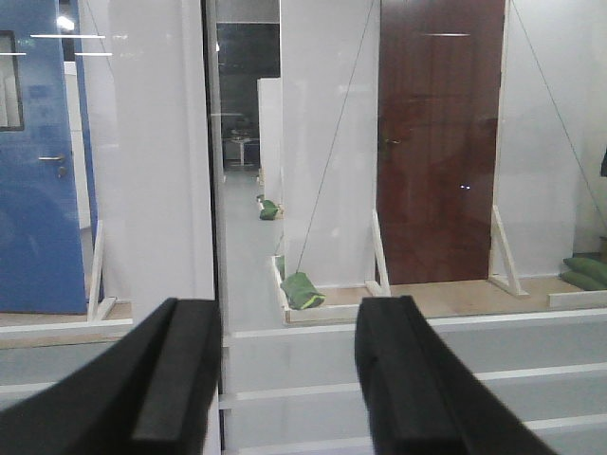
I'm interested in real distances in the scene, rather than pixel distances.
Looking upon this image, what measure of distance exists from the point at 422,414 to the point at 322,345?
420mm

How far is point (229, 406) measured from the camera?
1.511ft

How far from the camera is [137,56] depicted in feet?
1.305

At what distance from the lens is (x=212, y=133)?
42.9 centimetres

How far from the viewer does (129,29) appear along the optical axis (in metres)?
0.394

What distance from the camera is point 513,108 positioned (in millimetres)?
466

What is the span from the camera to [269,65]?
422 millimetres

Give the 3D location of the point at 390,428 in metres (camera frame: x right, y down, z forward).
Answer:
(0.016, 0.037, 0.077)

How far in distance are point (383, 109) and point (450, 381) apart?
1.270ft

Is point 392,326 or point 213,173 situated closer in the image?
point 392,326

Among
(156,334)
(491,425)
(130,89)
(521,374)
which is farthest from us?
(521,374)

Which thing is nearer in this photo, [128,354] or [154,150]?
[128,354]

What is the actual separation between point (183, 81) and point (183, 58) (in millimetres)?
20

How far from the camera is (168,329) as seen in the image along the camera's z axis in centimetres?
9.9

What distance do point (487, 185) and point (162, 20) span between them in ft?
1.124

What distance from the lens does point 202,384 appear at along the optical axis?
0.090 metres

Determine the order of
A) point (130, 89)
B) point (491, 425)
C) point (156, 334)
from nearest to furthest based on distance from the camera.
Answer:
point (491, 425), point (156, 334), point (130, 89)

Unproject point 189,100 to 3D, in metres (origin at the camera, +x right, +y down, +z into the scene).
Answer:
(-0.091, -0.092, 0.409)

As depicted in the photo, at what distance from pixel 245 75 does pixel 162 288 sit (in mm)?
211

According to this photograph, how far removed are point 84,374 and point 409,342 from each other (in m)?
0.061

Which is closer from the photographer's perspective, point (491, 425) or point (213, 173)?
point (491, 425)

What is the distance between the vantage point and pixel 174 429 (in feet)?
0.247

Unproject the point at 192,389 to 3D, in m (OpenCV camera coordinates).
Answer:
(-0.018, 0.033, 0.085)
